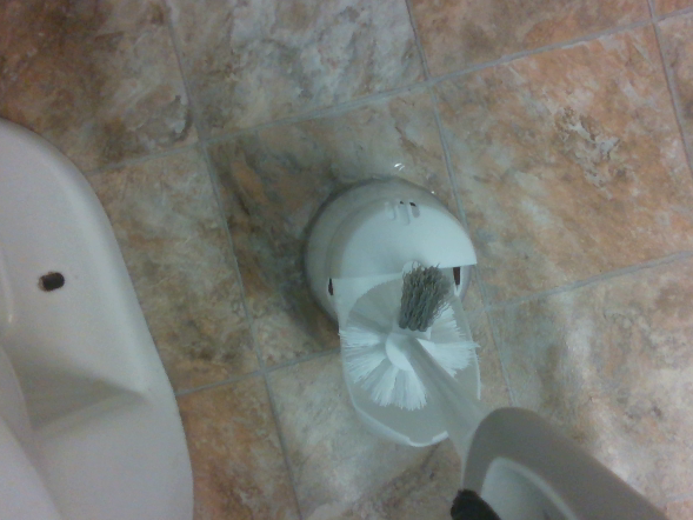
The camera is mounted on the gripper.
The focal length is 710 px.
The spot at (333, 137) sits 60.2 cm from the camera.
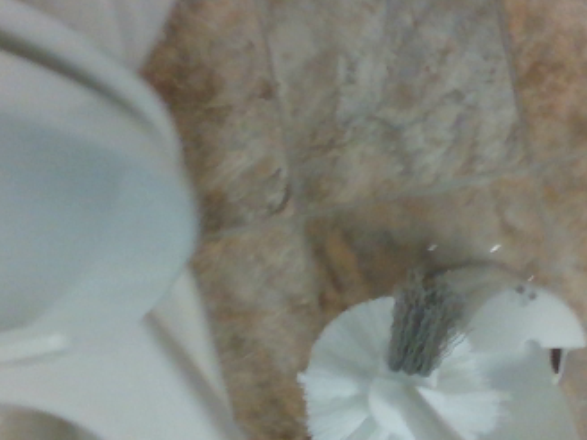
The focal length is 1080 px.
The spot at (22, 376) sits 52.4 cm from the camera.
